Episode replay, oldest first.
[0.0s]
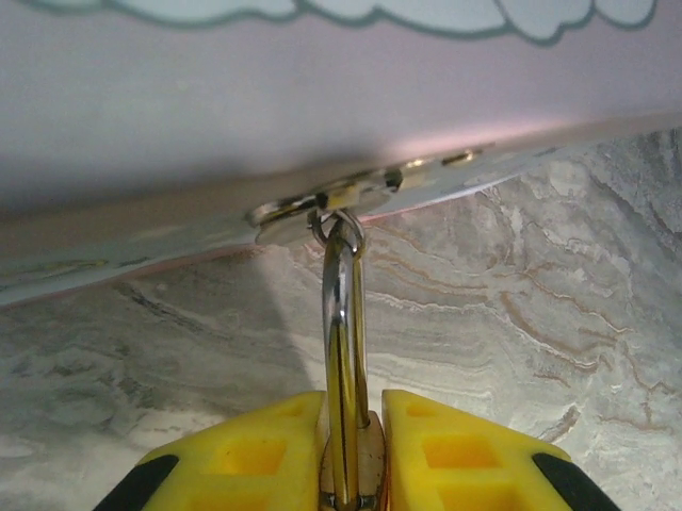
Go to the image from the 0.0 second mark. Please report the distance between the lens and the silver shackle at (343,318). about 6.0 cm
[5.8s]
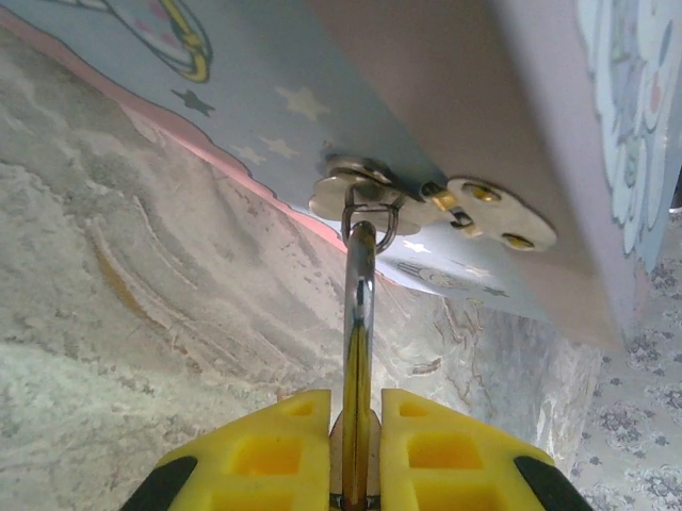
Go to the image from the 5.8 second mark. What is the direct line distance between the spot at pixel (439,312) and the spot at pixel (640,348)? about 58.6 cm
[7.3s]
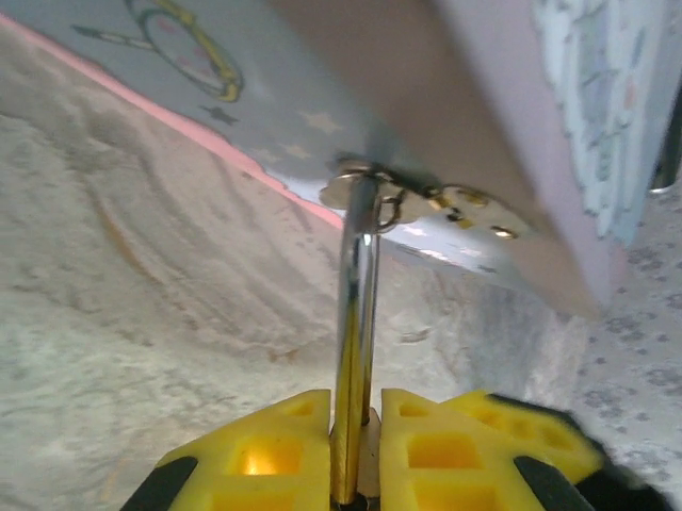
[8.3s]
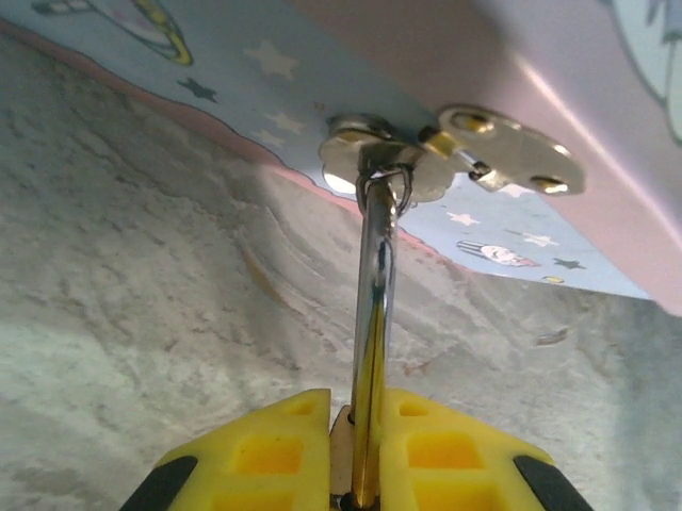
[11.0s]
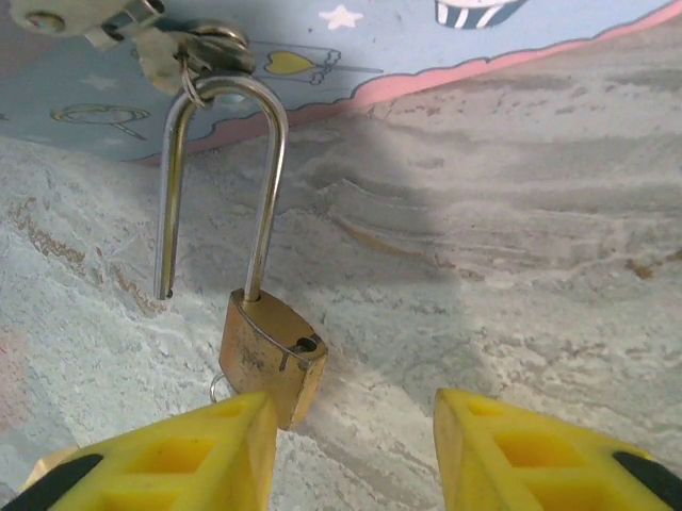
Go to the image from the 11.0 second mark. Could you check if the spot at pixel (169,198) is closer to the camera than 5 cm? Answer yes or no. no
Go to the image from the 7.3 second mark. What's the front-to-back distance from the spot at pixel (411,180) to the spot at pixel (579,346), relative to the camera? about 46.0 cm
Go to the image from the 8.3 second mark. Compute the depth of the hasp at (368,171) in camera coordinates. about 6.3 cm
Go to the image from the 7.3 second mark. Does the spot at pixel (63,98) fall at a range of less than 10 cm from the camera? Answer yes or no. yes
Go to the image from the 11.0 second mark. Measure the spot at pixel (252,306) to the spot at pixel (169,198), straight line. about 3.4 cm
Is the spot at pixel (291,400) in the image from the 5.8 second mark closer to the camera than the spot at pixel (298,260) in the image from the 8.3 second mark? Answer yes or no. yes
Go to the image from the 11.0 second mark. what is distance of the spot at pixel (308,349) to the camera about 9.8 cm
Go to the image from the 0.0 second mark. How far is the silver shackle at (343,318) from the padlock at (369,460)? about 2.6 cm
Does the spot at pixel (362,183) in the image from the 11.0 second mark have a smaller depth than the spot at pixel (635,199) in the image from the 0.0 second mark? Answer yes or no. yes
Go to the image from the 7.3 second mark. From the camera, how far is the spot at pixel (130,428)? about 9.6 cm
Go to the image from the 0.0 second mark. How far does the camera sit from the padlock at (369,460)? about 6.7 cm
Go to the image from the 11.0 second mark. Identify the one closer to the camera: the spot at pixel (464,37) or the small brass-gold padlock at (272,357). the spot at pixel (464,37)
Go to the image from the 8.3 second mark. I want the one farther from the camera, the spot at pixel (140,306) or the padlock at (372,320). the spot at pixel (140,306)
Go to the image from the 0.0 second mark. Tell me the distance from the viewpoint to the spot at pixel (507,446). about 6.4 cm
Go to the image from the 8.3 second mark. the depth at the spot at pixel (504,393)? about 16.3 cm
